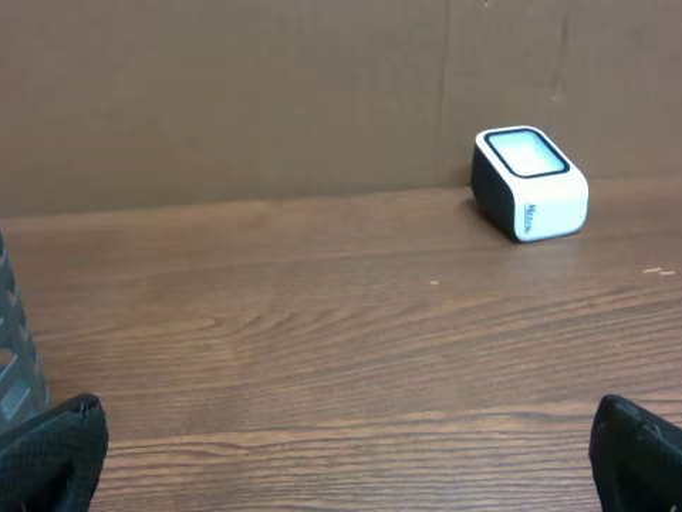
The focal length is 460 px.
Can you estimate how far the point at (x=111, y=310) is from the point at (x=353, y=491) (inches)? A string stretched from the point at (x=353, y=491) to the point at (x=111, y=310) would measure 11.0 inches.
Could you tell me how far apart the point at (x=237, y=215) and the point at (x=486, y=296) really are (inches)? The 3D distance between the point at (x=237, y=215) and the point at (x=486, y=296) comes to 12.7 inches.
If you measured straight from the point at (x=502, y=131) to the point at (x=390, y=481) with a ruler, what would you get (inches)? Taking depth into account, the point at (x=502, y=131) and the point at (x=390, y=481) are 16.2 inches apart.
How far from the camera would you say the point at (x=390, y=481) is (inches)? The photo places the point at (x=390, y=481) at a depth of 10.3 inches.
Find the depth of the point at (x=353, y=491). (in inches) The point at (x=353, y=491) is at a depth of 10.2 inches.
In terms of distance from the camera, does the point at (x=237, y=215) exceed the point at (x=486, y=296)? yes
